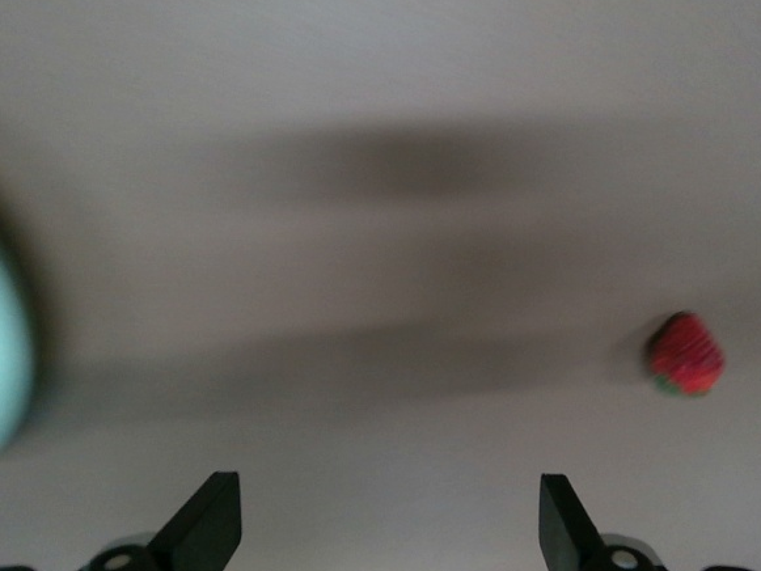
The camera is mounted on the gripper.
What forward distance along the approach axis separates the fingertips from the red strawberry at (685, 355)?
3.0 inches.
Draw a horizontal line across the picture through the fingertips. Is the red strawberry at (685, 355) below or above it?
Above.
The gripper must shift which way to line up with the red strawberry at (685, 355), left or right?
Right.
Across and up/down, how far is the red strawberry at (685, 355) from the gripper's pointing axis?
Right: 5.3 inches, up: 1.0 inches.
